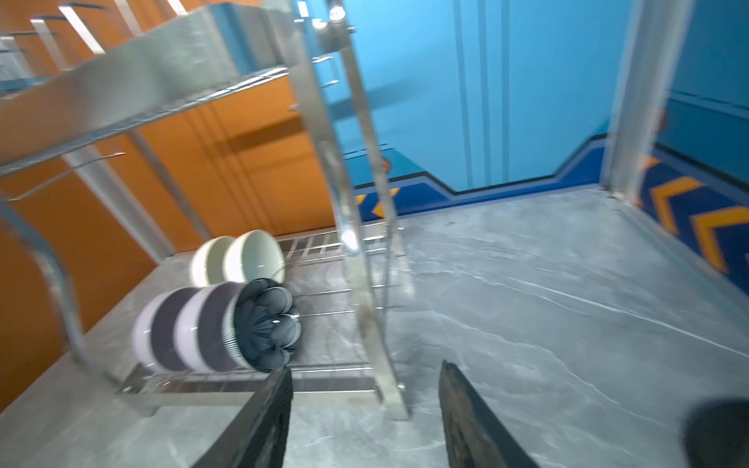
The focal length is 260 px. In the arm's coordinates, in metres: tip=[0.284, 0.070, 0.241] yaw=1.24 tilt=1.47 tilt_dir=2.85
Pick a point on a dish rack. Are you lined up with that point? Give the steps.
Dish rack: pixel (245, 46)
Going straight down, the gripper lands: below the image
Gap right in the image: about -0.041 m
Gap up in the image: about 0.123 m
Image right, in the arm's axes = (cos(yaw), sin(yaw)) = (cos(1.24), sin(1.24)) = (0.325, 0.946)
Image up, in the arm's axes = (-sin(yaw), cos(yaw)) = (-0.946, 0.325)
Move = gap right * image right + gap up * image up = -0.041 * (0.325, 0.946) + 0.123 * (-0.946, 0.325) = (-0.130, 0.001) m
Goal = tip + move = (0.284, 0.070) + (-0.130, 0.001) = (0.154, 0.071) m
Length of the move = sqrt((-0.130)^2 + 0.001^2) = 0.130 m
Lined up (within 0.02 m)? 0.130 >= 0.02, so no
